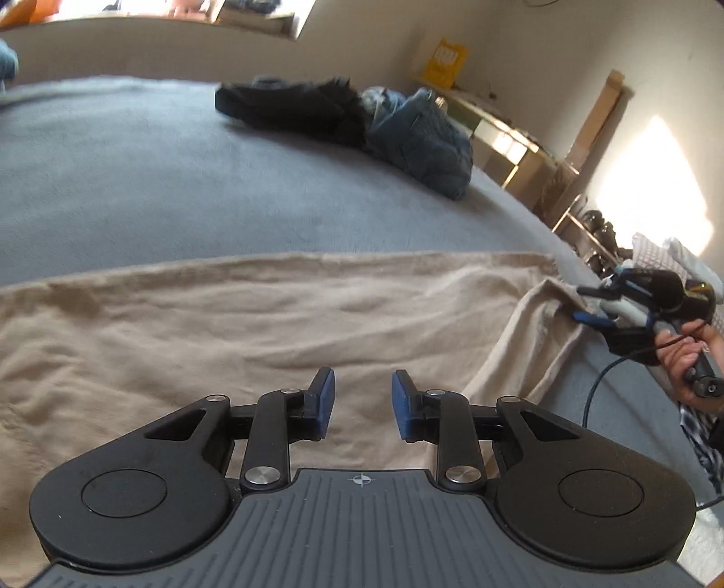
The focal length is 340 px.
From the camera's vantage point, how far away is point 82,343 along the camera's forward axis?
0.475 feet

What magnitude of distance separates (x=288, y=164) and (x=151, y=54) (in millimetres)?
1130

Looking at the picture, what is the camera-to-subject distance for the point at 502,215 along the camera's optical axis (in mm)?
704

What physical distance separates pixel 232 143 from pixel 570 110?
1822 mm

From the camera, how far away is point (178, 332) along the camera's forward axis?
0.183 meters

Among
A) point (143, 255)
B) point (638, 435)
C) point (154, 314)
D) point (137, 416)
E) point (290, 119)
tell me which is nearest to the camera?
point (137, 416)

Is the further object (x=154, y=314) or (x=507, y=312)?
(x=507, y=312)

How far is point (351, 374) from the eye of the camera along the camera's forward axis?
8.37 inches

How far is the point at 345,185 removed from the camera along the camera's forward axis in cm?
44.3

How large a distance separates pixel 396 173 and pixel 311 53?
1152 mm

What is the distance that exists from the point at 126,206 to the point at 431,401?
29.5 centimetres

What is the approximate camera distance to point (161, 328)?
7.06 inches

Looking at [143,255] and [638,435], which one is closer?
[143,255]

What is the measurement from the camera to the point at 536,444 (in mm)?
66

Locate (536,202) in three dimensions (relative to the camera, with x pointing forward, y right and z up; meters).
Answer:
(1.580, 0.912, 0.503)

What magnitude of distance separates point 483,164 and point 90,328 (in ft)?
5.854

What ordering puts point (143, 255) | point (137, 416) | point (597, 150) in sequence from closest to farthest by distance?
1. point (137, 416)
2. point (143, 255)
3. point (597, 150)

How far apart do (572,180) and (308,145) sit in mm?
1548

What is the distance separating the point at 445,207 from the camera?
55.8 centimetres

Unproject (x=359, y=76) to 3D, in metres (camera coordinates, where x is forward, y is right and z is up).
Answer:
(1.464, -0.018, 1.124)

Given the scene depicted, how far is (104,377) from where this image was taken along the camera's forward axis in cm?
14.0

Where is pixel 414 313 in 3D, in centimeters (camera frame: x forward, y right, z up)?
(28.4, 4.3, -1.3)

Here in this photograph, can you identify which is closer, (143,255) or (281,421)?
(281,421)
